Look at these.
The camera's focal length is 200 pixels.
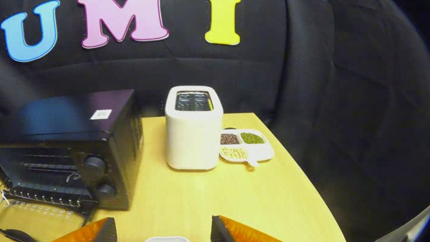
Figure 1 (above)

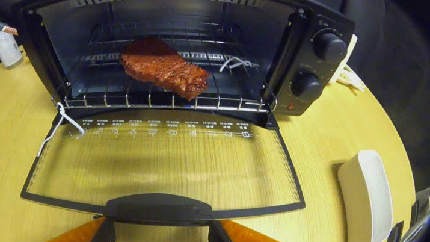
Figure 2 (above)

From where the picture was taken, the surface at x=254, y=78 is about 26.3 cm away.
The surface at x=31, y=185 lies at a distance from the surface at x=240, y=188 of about 24.2 cm.
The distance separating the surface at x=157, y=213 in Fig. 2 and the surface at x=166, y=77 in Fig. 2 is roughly 12.9 cm.
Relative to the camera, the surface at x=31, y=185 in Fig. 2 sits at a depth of 14.0 cm.
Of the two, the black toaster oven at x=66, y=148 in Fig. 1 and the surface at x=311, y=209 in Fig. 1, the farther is the surface at x=311, y=209 in Fig. 1.
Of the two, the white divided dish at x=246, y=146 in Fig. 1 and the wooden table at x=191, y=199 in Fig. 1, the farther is the white divided dish.
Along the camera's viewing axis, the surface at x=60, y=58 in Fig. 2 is 15.4 cm out.
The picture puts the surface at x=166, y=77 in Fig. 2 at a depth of 16.8 cm.
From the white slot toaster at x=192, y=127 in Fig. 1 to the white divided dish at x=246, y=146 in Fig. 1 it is 18.9 cm.
